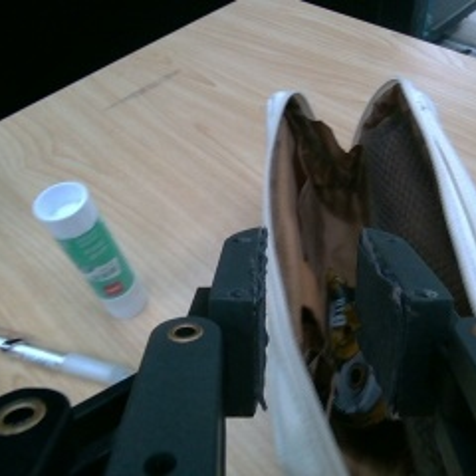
Not the length, the width: how wide is the green label (metres)?
It's about 0.021 m across.
Estimate how far the glue stick at <66, 211> lies from the green label at <92, 250> in the physical scene. Use metres.
They're about 0.026 m apart.
